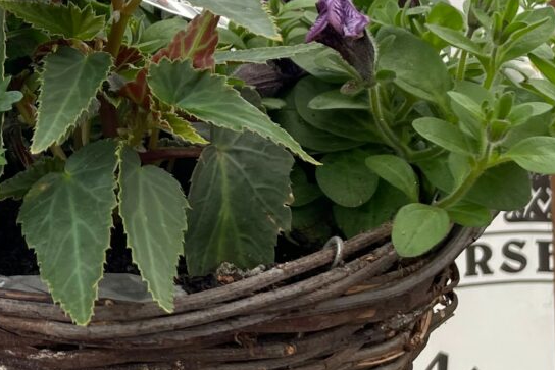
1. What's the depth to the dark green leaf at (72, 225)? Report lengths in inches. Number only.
26.9
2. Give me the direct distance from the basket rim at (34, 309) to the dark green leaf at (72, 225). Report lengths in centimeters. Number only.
3.4
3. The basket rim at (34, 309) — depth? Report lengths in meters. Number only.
0.682
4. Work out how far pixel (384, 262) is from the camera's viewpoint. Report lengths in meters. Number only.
0.716
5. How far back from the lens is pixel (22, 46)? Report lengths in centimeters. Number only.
76.8
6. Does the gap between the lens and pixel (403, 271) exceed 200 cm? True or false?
False.
